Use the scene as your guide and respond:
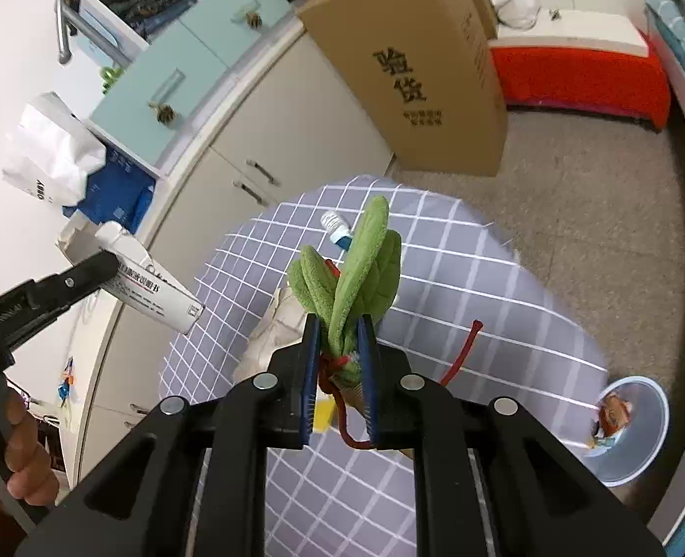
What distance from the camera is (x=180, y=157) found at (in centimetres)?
70.6

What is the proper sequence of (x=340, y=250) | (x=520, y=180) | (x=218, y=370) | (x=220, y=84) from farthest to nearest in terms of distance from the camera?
(x=520, y=180) > (x=220, y=84) > (x=218, y=370) > (x=340, y=250)

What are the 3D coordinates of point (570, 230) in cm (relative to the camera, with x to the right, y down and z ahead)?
(76.2, -13.7, 80.4)

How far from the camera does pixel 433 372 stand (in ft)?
0.81

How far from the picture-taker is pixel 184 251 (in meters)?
0.70

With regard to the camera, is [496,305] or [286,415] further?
[496,305]

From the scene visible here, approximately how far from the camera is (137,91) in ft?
1.76

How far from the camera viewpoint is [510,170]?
1001 mm

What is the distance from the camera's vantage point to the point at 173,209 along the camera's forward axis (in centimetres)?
64.4

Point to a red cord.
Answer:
[462, 353]

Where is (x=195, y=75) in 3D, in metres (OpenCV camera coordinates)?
(-0.412, -0.549, 0.635)

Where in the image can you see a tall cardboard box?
(412, 66)

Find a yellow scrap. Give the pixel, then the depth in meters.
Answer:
(323, 415), 0.253 meters

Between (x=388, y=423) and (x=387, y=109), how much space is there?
110.9cm

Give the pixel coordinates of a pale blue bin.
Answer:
[645,457]

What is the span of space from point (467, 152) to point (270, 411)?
114.3cm

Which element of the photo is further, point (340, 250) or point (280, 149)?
point (280, 149)

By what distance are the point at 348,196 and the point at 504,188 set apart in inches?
34.73

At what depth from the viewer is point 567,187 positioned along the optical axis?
33.33 inches

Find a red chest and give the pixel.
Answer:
(580, 71)

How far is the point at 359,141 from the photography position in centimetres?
107.0

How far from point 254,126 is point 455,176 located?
2.633 ft
